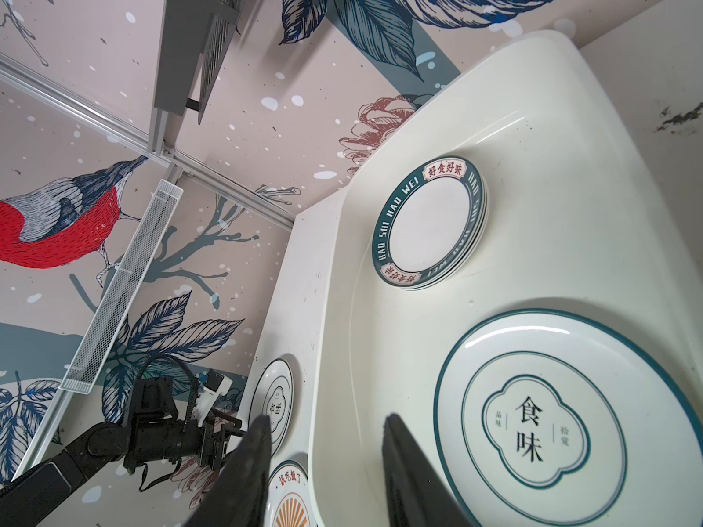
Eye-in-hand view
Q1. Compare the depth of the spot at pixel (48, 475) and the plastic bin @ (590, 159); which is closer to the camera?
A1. the plastic bin @ (590, 159)

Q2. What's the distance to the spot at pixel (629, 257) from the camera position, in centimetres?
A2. 26.0 cm

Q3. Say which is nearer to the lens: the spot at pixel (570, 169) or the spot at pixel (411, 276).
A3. the spot at pixel (570, 169)

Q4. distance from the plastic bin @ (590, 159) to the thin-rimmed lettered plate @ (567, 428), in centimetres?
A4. 23.5 cm

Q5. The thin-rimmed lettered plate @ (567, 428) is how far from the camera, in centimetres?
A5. 24.3 cm

